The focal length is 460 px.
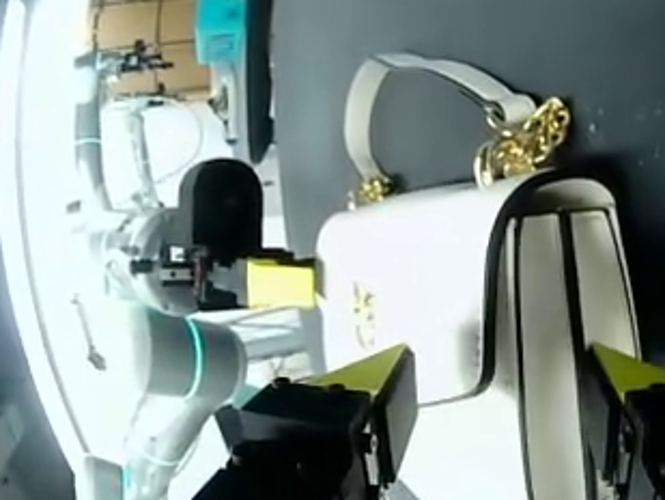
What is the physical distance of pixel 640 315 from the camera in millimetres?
115

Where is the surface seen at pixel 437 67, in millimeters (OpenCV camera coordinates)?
(46, -83, 193)

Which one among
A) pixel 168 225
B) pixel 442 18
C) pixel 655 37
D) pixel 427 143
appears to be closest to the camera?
pixel 655 37

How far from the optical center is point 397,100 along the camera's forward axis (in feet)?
0.867

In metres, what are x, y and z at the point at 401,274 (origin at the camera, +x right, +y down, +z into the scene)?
(0.023, 0.008, 0.154)

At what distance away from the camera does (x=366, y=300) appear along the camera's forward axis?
189 millimetres

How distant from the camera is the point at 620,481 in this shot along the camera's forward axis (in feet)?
0.224

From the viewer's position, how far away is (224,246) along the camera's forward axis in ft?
1.172

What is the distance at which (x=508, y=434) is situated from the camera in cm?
10.4

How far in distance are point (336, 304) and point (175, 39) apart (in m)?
3.279

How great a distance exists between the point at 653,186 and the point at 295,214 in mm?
579

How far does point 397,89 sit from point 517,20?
120 mm

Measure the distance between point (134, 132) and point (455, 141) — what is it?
90.22 inches

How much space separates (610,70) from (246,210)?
301 mm

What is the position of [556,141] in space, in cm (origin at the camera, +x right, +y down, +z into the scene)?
(7.2, -3.5, 13.1)

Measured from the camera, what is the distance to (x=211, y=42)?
1.367m

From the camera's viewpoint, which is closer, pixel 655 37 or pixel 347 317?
pixel 655 37

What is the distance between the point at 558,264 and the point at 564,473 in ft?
0.185

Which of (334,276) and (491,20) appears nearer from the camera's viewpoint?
(491,20)

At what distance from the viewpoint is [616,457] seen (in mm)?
71

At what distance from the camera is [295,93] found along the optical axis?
0.576 m

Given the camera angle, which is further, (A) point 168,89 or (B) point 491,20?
(A) point 168,89

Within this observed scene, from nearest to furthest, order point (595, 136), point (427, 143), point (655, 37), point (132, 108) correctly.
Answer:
point (655, 37), point (595, 136), point (427, 143), point (132, 108)
